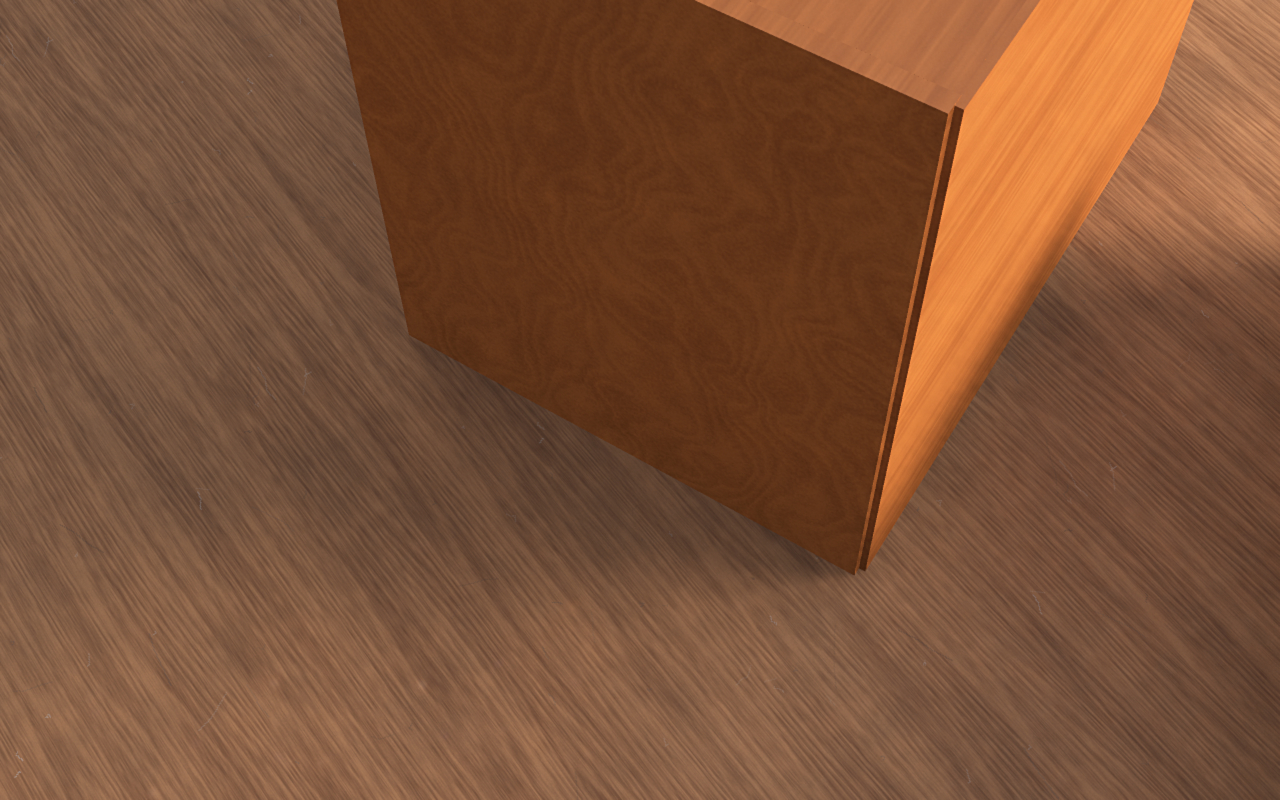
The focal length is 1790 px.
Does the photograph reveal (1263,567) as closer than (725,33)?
No

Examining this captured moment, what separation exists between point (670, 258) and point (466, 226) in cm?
12.2

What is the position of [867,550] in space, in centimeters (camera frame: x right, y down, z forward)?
(10.8, 7.2, 85.3)

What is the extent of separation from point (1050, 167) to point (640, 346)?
0.199m

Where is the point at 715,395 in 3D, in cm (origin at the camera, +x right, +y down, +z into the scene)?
(3.4, -0.2, 81.1)

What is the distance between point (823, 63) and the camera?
59.8cm

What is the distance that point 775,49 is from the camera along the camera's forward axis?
0.606m

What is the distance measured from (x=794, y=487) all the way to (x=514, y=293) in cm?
16.0

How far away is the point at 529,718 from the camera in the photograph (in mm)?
833

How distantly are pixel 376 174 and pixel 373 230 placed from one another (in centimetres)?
15.4

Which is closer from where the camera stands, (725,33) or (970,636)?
(725,33)

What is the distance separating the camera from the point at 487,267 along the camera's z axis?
0.840 metres

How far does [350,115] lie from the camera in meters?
1.028

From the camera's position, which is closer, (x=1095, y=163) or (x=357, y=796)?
(x=357, y=796)

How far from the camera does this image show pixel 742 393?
0.796 m

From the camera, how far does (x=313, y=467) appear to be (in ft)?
2.970

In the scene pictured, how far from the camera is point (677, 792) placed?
813 millimetres

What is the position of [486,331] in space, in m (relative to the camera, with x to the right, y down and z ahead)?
(-0.076, -0.034, 0.892)

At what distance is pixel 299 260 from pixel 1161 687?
0.497 meters

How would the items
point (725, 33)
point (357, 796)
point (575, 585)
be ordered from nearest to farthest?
1. point (725, 33)
2. point (357, 796)
3. point (575, 585)

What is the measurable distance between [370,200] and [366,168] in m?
0.023

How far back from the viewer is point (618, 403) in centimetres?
87.1

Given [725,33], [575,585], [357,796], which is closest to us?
[725,33]
